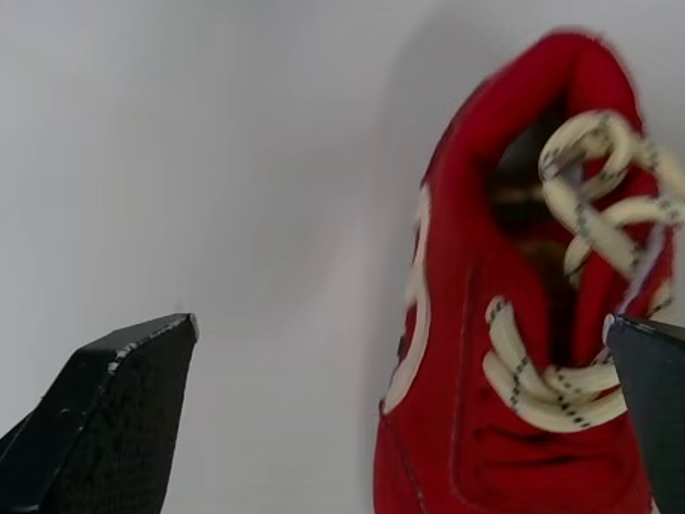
how far apart point <511, 295> and point <513, 420>
Report lengths in centimetres. A rough figure will do. Spell it out. Three centimetres.
point <367, 213> vs point <612, 107>, which is further away Point <367, 213>.
Depth to point <444, 319>, please. Report lengths in centimetres. A rough figure will do. Spell it out. Fourteen centimetres.
Determine whether point <513, 420> or point <111, 499> is closer to the camera. Point <111, 499>.
